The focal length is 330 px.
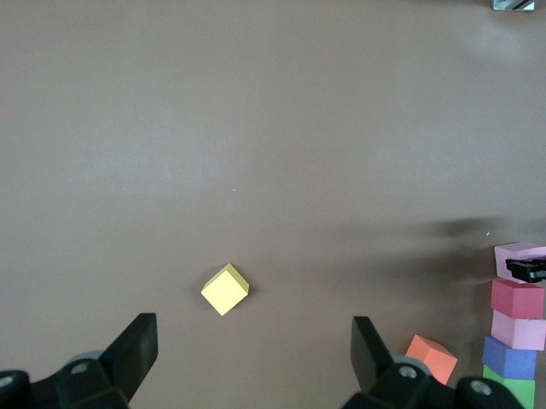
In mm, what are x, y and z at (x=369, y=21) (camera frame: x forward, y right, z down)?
(639, 183, -364)

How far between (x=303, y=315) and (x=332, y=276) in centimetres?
10.0

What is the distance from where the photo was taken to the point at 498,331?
67.0cm

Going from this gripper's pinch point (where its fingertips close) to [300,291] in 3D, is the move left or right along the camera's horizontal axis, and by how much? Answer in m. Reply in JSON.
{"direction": "right", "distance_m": 0.061}

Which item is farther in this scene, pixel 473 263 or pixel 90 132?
pixel 473 263

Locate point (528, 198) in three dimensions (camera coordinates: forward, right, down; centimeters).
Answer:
(67.3, 52.0, -2.1)

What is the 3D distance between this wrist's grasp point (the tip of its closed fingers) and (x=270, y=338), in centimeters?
54.9

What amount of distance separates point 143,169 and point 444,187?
0.601m

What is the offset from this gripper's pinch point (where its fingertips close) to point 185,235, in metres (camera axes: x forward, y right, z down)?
(0.489, -0.168, -0.008)

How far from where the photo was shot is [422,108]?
0.654 m

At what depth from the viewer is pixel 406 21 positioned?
64.1 centimetres

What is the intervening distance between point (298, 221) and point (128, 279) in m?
0.358

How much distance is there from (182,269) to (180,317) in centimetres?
9.8

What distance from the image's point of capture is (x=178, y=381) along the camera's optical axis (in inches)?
26.52

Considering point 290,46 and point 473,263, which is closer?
point 290,46

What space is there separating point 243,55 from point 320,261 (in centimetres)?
43.0

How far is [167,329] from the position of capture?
0.665 metres

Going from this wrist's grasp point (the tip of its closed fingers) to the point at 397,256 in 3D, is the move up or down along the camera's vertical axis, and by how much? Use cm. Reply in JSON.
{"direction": "down", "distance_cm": 3.7}

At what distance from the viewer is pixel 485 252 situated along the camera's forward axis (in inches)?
26.68

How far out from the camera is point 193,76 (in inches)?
24.96

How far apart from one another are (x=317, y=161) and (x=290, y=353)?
39.5cm

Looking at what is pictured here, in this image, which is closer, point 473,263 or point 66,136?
point 66,136

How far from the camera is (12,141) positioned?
63.0cm

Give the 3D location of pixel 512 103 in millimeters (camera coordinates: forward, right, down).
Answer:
(659, 476, -211)

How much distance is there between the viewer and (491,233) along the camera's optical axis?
675mm
